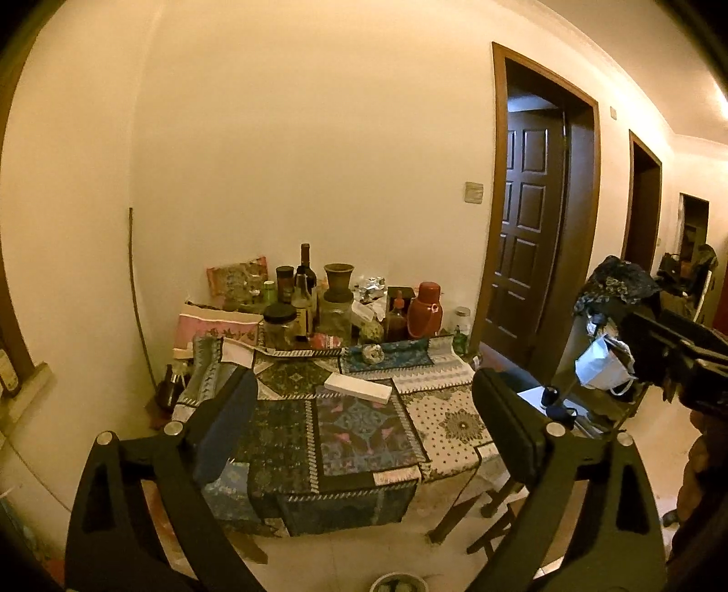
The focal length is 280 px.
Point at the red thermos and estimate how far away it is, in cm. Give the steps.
Location: (424, 310)
Endpoints: (424, 282), (424, 337)
Size in the image = 337 − 282 = 55 px
Physical size ≈ 16.0 cm
Distance = focal length × physical size / size in the image = 280 × 16.0 / 55 = 81.5 cm
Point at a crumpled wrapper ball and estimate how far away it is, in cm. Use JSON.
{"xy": [371, 352], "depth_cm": 73.6}
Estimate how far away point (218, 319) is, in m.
0.716
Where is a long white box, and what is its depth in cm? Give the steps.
Location: (357, 387)
Endpoints: (325, 380), (390, 396)
Size in the image = √((390 − 325)² + (396 − 380)²) = 67 px
Physical size ≈ 15.6 cm
Distance = focal length × physical size / size in the image = 280 × 15.6 / 67 = 65.2 cm
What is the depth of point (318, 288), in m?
0.901
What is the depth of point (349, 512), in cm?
40.4
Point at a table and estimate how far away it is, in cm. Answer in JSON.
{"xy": [446, 428], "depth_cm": 51.6}
